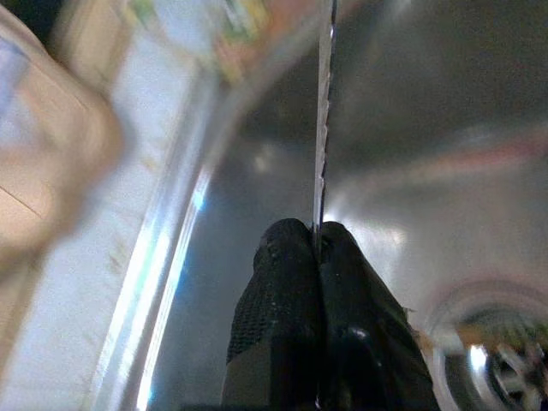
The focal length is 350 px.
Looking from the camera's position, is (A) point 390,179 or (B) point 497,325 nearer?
(B) point 497,325

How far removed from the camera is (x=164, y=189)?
0.385 metres

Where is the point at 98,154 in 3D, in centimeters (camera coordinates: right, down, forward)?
(-18.6, -5.4, 35.8)

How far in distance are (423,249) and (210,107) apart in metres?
0.262

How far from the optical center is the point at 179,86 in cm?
41.4

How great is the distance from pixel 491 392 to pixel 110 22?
0.493 meters

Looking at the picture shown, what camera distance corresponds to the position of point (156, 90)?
0.402m

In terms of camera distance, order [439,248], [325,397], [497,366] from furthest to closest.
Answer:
[439,248] > [497,366] > [325,397]

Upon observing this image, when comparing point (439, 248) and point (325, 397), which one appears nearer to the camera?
point (325, 397)

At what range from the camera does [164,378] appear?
304 millimetres

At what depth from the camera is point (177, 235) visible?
35.5 centimetres

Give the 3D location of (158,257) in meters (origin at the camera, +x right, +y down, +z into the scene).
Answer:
(-0.123, 0.053, 0.361)

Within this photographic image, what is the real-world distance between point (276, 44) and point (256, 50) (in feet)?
0.186

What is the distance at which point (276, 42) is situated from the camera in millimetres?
271

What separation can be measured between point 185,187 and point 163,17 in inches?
6.32

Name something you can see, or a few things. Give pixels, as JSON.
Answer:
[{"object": "thin serrated knife", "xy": [323, 128]}]

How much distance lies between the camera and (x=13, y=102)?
1.033ft

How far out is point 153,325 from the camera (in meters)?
0.315
